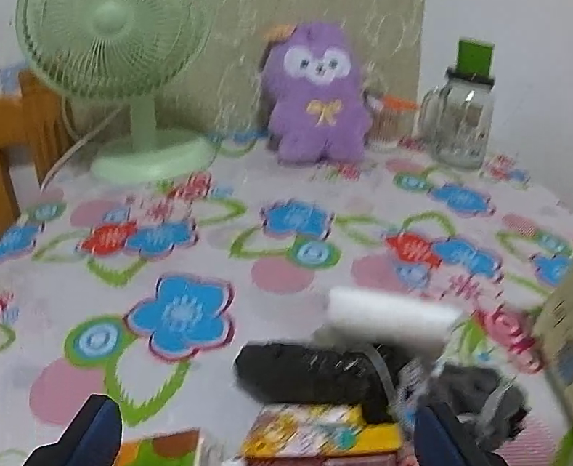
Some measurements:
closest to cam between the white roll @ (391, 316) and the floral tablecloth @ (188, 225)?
The white roll.
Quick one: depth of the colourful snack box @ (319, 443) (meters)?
Approx. 0.187 meters.
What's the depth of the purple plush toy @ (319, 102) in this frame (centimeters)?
Approx. 56.8 centimeters.
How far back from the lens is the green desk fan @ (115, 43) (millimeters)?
Approx. 409 millimeters.
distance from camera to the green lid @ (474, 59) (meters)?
Approx. 0.546 meters.
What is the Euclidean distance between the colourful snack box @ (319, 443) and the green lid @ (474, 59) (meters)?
Approx. 0.550 meters.
